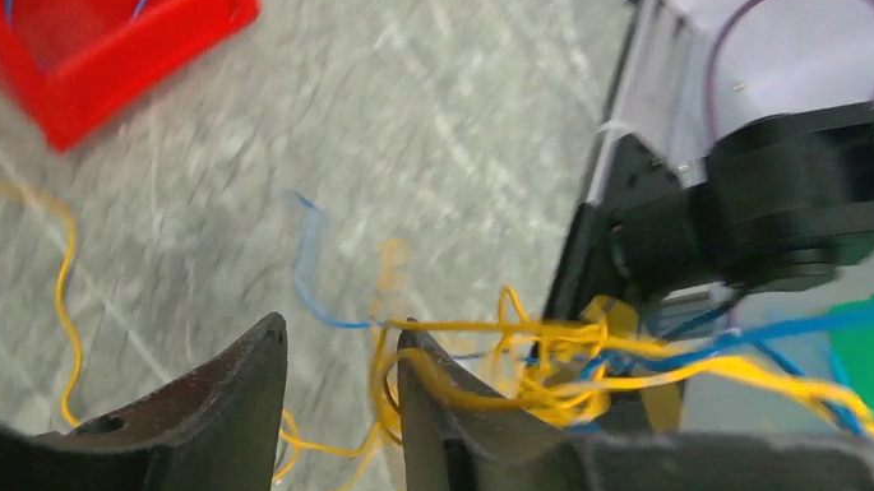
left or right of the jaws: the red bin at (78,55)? From what I can see, left.
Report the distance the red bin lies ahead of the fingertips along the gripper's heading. That'd be 10.7 centimetres.
